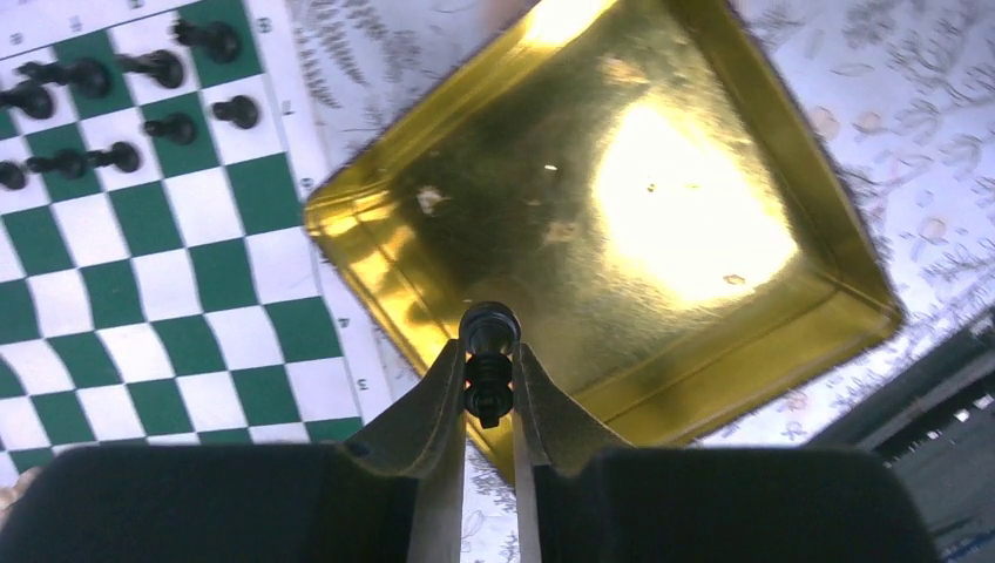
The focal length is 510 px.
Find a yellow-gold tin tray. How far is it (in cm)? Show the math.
Pixel: (751, 153)
Edges: (474, 59), (735, 415)
Apparent size = √((735 − 474)² + (415 − 59)²) = 441 px
True size ≈ 18.1 cm
Distance from the camera = focal length × true size ÷ apparent size = 510 × 18.1 ÷ 441 = 20.9 cm
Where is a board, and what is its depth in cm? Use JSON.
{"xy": [176, 305], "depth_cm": 28.2}
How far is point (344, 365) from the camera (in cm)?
27.8
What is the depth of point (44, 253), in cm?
28.7
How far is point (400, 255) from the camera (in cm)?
24.6
